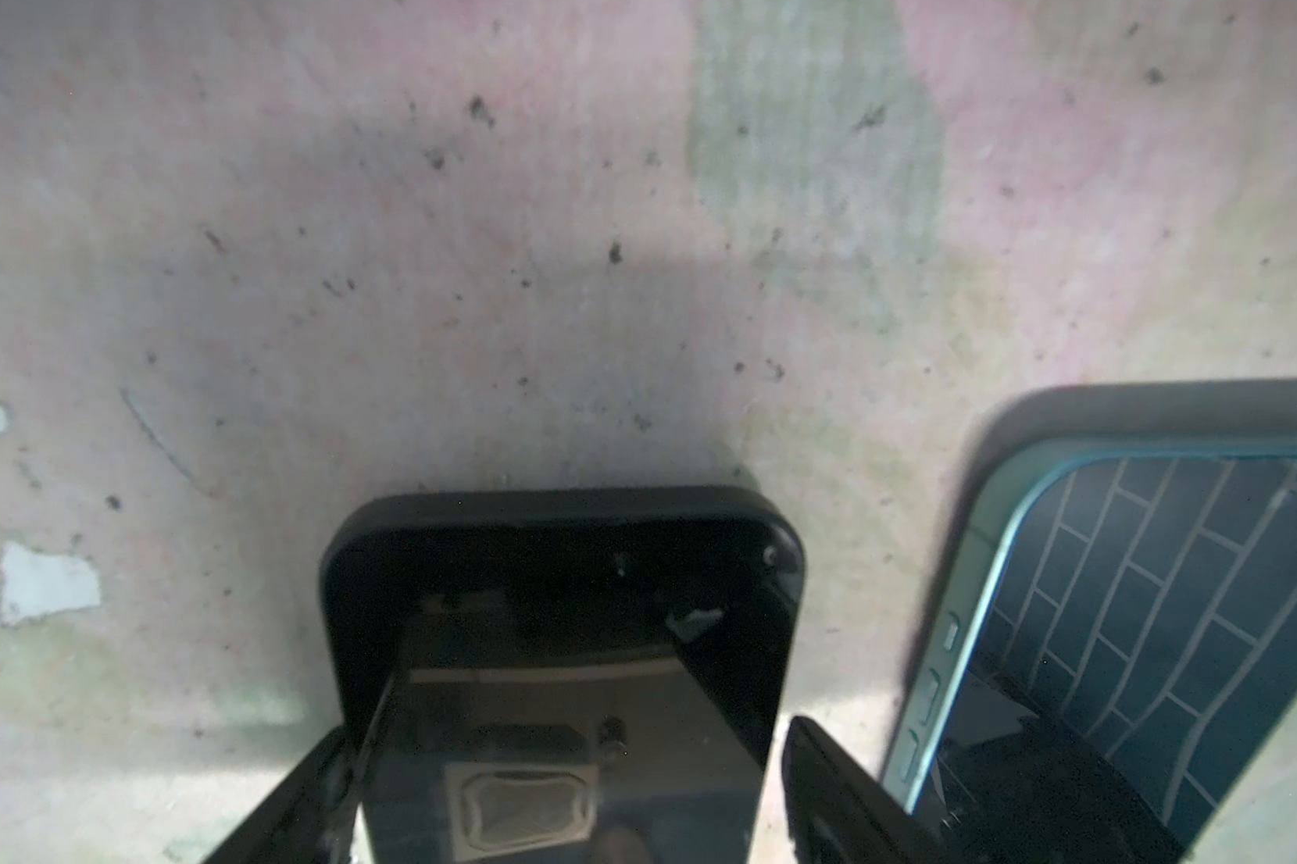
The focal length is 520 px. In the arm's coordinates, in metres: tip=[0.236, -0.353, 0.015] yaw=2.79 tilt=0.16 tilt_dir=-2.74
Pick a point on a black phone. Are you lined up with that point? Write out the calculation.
Black phone: pixel (562, 640)
Going straight down, the gripper lands at: (572, 726)
Error right in the picture ≈ -0.003 m
Error up in the picture ≈ 0.025 m
Picture right, in the arm's axes = (cos(yaw), sin(yaw)) = (cos(2.79), sin(2.79)) = (-0.939, 0.344)
Picture up, in the arm's axes = (-sin(yaw), cos(yaw)) = (-0.344, -0.939)
Move = error right × picture right + error up × picture up = -0.003 × (-0.939, 0.344) + 0.025 × (-0.344, -0.939) = (-0.006, -0.025) m
Goal = tip + move = (0.236, -0.353) + (-0.006, -0.025) = (0.230, -0.378) m
Distance to move = √((-0.006)² + (-0.025)²) = 0.026 m
Lined up (within 0.02 m)? 0.026 ≥ 0.02, so no
